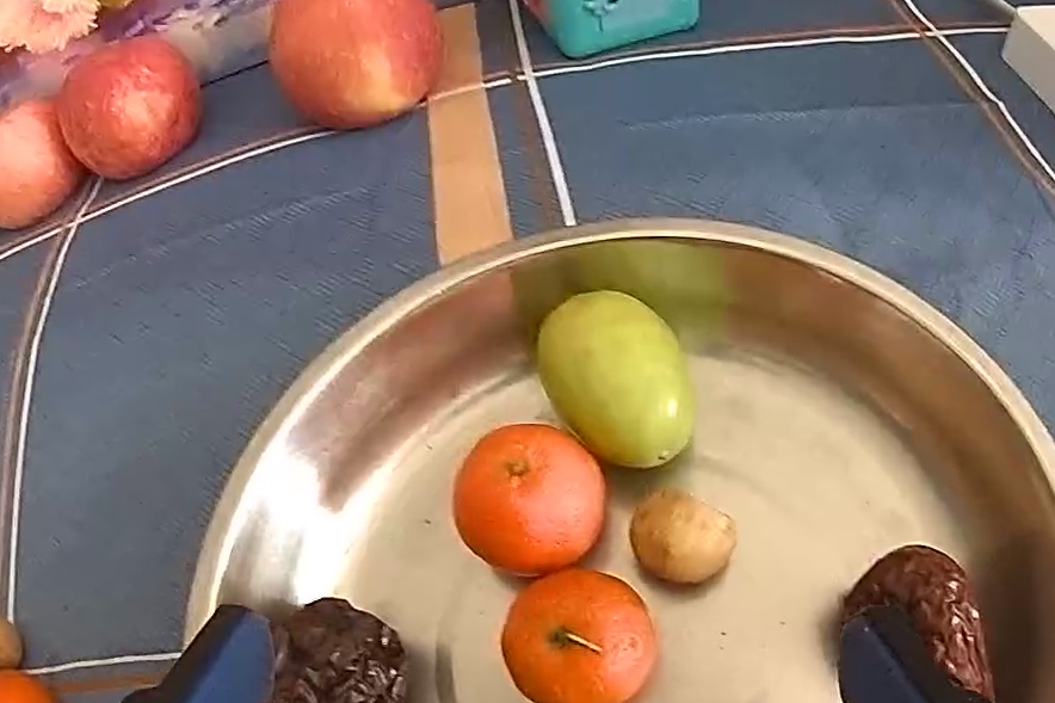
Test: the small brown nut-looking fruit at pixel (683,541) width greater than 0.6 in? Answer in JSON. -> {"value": true}
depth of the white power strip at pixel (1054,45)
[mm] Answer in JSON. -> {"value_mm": 238}
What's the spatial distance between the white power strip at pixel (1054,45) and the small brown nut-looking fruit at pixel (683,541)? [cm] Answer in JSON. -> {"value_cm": 27.9}
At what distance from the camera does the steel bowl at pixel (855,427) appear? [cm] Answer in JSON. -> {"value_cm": 19.7}
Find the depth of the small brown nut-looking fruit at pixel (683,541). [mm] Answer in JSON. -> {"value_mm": 175}
